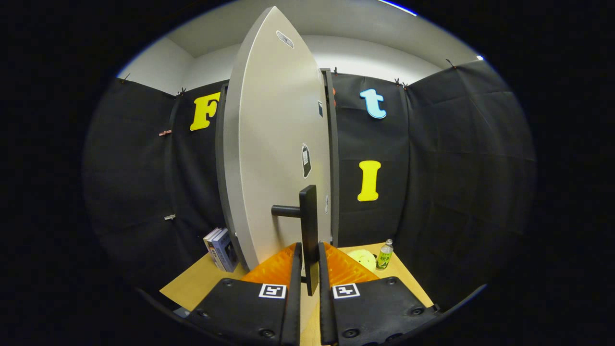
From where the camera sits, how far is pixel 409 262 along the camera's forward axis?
31.87 inches

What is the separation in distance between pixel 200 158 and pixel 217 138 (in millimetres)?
549

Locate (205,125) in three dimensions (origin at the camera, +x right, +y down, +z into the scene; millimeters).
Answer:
(-655, -380, 760)

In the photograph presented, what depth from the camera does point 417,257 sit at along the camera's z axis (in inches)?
29.60

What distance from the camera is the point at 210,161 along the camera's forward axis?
79.7 cm

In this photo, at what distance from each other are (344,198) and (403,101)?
2.886 feet

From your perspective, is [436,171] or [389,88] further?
[389,88]

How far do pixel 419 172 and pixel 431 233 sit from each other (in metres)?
0.447

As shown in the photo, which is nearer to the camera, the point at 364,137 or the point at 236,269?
the point at 236,269

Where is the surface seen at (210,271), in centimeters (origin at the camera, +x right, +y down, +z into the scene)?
(-50.9, 53.4, 53.1)

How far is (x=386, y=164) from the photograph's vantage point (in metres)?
0.894

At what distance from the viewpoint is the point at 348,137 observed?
2.830 feet

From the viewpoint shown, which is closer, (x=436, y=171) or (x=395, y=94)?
(x=436, y=171)

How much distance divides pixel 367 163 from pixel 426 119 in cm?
51.9

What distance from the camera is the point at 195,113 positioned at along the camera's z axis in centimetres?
73.9

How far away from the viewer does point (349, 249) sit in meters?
0.807

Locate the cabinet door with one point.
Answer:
(274, 154)

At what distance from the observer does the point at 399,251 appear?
0.926 metres
